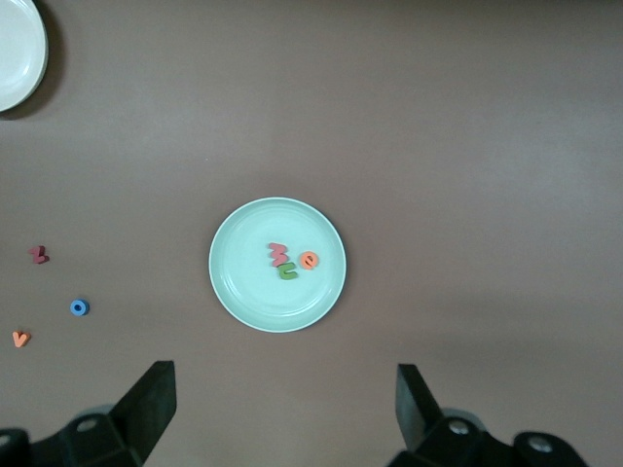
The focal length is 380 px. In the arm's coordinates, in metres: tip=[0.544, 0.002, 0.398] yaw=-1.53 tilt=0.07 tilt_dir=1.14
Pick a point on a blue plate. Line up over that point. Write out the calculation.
Blue plate: pixel (271, 304)
Where the gripper would land: (320, 252)
Offset right in the image ≈ -0.075 m
Offset up in the image ≈ -0.078 m
Image right, in the arm's axes = (cos(yaw), sin(yaw)) = (cos(-1.53), sin(-1.53)) = (0.041, -0.999)
Image up, in the arm's axes = (-sin(yaw), cos(yaw)) = (0.999, 0.041)
Move = offset right × image right + offset up × image up = -0.075 × (0.041, -0.999) + (-0.078) × (0.999, 0.041) = (-0.081, 0.072) m
Goal = tip + move = (0.544, 0.002) + (-0.081, 0.072) = (0.463, 0.074) m
Distance to move = √((-0.081)² + 0.072²) = 0.108 m
Lined up to begin with (within 0.02 m)? 0.108 ≥ 0.02, so no
